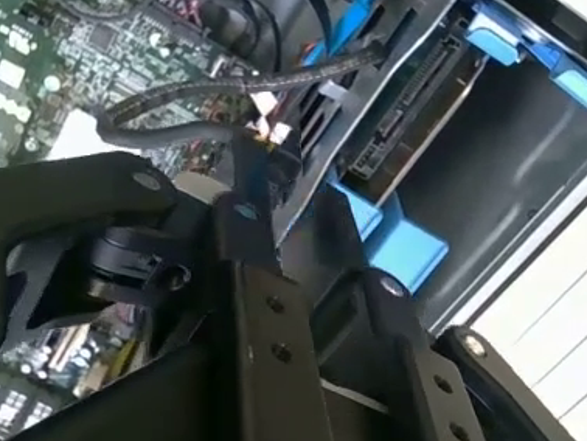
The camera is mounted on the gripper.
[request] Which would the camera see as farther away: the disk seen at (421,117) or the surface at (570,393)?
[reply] the surface at (570,393)
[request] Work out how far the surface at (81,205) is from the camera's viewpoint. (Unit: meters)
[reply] ~0.098 m
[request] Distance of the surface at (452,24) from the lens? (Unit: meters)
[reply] ~0.193 m
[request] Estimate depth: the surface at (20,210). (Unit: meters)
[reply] ~0.088 m
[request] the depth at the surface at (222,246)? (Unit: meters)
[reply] ~0.108 m
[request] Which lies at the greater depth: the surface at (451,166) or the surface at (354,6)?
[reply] the surface at (451,166)
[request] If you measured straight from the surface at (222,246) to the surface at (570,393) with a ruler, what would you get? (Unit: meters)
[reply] ~0.432 m
